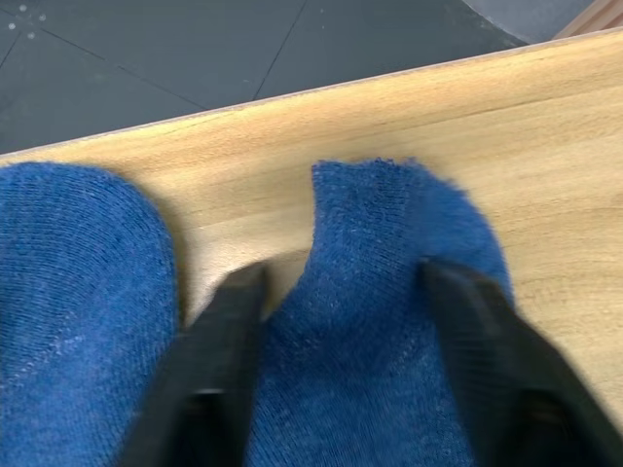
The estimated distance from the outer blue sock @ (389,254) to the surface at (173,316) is 5.6 cm.
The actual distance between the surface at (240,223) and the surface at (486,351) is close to 7.1 cm.
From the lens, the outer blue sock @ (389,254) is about 9.6 cm away.
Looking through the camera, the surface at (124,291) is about 9.5 cm away.
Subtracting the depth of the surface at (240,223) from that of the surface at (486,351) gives -4.1 cm.
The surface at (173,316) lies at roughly 9.2 cm from the camera.
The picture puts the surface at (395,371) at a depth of 9.7 cm.
